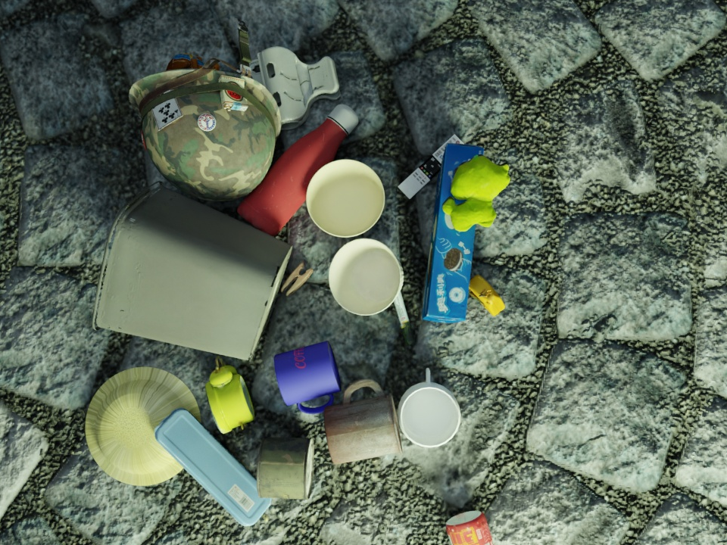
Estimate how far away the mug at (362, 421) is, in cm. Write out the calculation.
Edges: (355, 381), (369, 459)
Actual span ~ 11.8 cm
Span in the image = sqrt((369 - 355)**2 + (459 - 381)**2) = 79 px
Focal length ~ 690 px
Distance from the camera = focal length * actual span / span in the image = 690 * 11.8 / 79 = 103.1 cm
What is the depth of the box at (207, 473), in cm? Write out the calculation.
Edges: (164, 419), (261, 516)
Actual span ~ 21.0 cm
Span in the image = sqrt((261 - 164)**2 + (516 - 419)**2) = 137 px
Distance from the camera = focal length * actual span / span in the image = 690 * 21.0 / 137 = 105.8 cm
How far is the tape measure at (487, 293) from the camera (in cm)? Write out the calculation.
Edges: (471, 278), (502, 310)
Actual span ~ 6.9 cm
Span in the image = sqrt((502 - 471)**2 + (310 - 278)**2) = 45 px
Distance from the camera = focal length * actual span / span in the image = 690 * 6.9 / 45 = 105.8 cm
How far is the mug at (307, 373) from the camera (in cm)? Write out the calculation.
Edges: (300, 347), (318, 413)
Actual span ~ 10.4 cm
Span in the image = sqrt((318 - 300)**2 + (413 - 347)**2) = 68 px
Distance from the camera = focal length * actual span / span in the image = 690 * 10.4 / 68 = 105.5 cm
